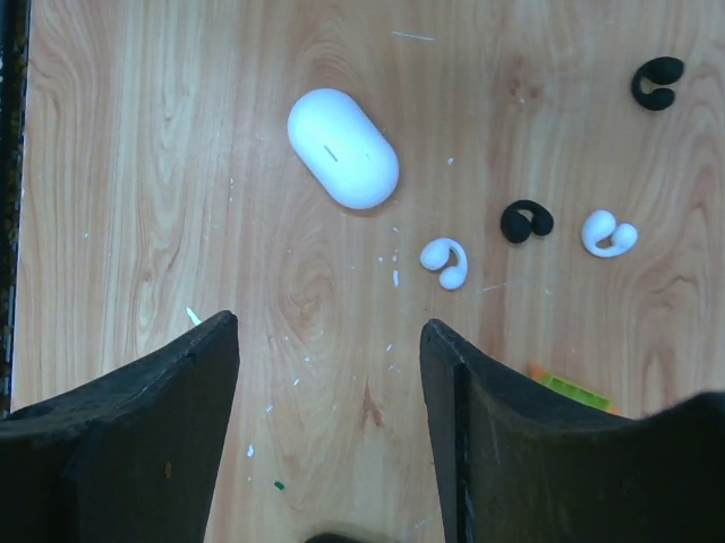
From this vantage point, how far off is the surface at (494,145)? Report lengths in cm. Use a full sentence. The surface at (494,145) appears at a camera distance of 26.6 cm.
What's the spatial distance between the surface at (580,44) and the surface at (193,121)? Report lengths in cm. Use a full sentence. Measured point to point, the surface at (580,44) and the surface at (193,121) are 21.6 cm apart.
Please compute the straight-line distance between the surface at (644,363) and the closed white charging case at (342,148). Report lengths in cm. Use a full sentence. The estimated distance from the closed white charging case at (342,148) to the surface at (644,363) is 20.1 cm.
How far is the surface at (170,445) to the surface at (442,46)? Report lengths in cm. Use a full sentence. The vector from the surface at (170,445) to the surface at (442,46) has a length of 24.7 cm.
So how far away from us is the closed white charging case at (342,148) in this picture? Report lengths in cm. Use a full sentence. The closed white charging case at (342,148) has a depth from the camera of 24.2 cm.
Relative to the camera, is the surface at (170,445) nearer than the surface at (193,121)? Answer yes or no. yes
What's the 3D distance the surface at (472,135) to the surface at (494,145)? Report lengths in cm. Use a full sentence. A straight line from the surface at (472,135) to the surface at (494,145) would be 1.3 cm long.
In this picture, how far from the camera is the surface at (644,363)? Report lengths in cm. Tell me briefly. The surface at (644,363) sits 27.1 cm from the camera.
